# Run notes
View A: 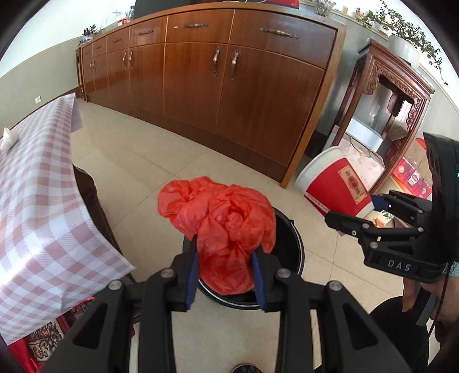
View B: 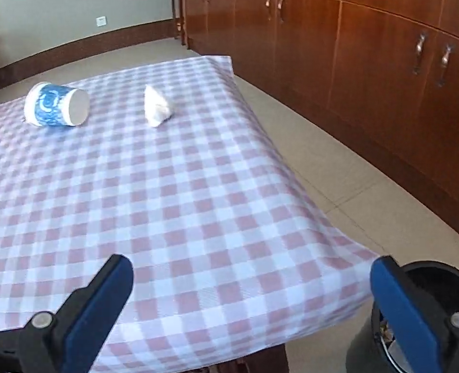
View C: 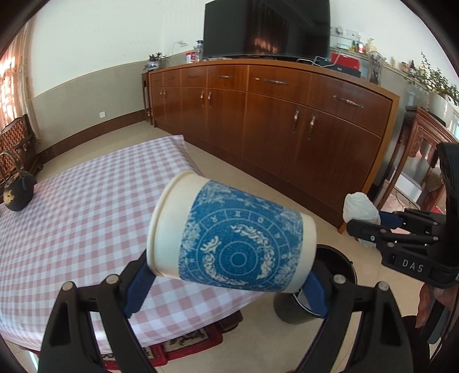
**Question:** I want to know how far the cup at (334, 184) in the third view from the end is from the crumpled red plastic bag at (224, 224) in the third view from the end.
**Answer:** 4.8 inches

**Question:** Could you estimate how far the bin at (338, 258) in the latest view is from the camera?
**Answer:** 17.8 inches

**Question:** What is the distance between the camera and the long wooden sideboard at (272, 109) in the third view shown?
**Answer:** 32.7 inches

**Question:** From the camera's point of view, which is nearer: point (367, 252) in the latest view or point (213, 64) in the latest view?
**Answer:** point (367, 252) in the latest view

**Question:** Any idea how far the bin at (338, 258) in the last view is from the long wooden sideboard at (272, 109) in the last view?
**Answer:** 30.3 inches

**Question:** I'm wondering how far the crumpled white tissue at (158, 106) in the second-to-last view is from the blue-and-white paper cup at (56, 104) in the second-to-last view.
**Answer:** 5.8 inches

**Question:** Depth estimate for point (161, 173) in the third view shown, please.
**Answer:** 14.9 inches

